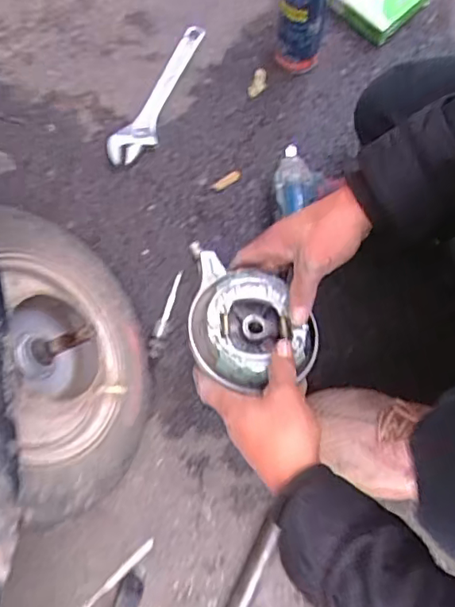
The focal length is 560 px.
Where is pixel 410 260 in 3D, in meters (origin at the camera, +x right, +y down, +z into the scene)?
(0.237, -0.054, 0.735)

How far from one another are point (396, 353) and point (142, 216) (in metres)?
0.40

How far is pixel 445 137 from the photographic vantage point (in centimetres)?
47.5

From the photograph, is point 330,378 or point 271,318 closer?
point 271,318

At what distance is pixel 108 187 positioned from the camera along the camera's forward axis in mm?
816

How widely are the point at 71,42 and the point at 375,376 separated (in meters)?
0.68

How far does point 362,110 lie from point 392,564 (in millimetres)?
478

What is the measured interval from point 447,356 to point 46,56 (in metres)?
0.75

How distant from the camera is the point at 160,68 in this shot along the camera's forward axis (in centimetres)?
87.4

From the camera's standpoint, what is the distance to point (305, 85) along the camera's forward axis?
84.1 centimetres

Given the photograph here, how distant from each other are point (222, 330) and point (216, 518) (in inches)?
11.42

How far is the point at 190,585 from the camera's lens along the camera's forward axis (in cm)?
67.3

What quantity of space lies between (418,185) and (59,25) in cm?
67.7

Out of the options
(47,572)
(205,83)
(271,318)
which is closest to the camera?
(271,318)

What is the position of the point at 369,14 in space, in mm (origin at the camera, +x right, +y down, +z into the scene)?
(207, -420, 841)

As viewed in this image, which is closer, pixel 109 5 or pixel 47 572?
pixel 47 572

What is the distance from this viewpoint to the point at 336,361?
77.0cm

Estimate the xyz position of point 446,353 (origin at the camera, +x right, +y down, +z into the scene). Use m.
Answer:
(0.299, 0.069, 0.769)

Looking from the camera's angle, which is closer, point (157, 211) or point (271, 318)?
point (271, 318)

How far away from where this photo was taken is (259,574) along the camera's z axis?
657 millimetres

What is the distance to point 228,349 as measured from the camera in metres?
0.53

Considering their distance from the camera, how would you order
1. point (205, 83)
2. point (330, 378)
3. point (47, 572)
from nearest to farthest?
point (47, 572), point (330, 378), point (205, 83)

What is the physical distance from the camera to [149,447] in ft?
2.34
